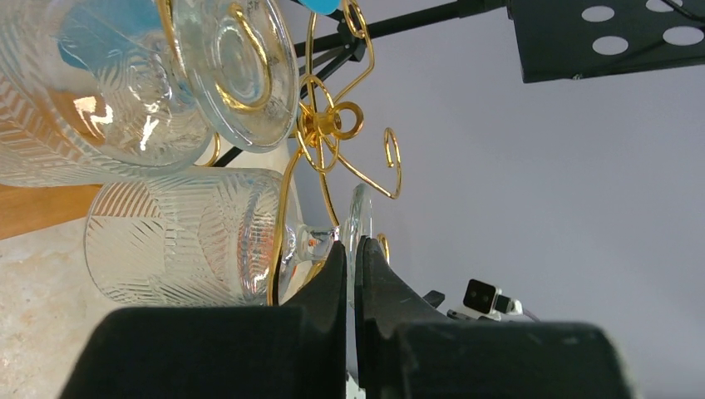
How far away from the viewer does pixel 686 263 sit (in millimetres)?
633

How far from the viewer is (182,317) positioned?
0.034m

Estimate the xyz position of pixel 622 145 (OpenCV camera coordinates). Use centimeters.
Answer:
(46.3, -9.4, 62.3)

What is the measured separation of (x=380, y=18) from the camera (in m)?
0.720

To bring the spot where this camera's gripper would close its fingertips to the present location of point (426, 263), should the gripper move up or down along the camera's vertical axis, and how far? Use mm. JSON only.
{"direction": "down", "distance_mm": 125}

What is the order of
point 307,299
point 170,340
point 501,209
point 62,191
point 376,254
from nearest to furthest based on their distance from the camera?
point 170,340
point 307,299
point 376,254
point 62,191
point 501,209

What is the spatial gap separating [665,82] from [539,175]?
238 mm

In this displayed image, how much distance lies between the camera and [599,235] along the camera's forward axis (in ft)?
2.207

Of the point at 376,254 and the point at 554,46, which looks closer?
the point at 376,254

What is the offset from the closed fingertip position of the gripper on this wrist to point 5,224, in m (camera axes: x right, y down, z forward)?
(-0.304, 0.002, 0.157)

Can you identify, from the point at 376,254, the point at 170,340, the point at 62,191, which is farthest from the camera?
the point at 62,191

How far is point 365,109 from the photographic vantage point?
0.778 meters

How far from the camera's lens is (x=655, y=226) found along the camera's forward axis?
635 mm

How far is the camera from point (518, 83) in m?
0.663

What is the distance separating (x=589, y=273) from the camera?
69.6cm

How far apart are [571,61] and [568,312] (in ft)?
2.093

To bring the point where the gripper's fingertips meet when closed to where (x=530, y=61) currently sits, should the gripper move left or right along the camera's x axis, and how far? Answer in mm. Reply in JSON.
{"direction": "right", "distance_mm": 126}

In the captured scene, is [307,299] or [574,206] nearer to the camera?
[307,299]

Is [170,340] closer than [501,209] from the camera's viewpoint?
Yes

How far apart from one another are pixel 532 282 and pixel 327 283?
2.492 ft

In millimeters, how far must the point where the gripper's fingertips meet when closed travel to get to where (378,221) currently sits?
688

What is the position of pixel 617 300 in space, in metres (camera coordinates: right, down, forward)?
(0.503, 0.196, 0.690)

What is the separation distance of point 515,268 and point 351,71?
53.9 centimetres

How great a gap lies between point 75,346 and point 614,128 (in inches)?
32.67

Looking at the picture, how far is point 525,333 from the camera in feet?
0.107

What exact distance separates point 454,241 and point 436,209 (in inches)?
3.17

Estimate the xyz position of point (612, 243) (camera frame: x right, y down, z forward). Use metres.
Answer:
(0.477, 0.083, 0.668)
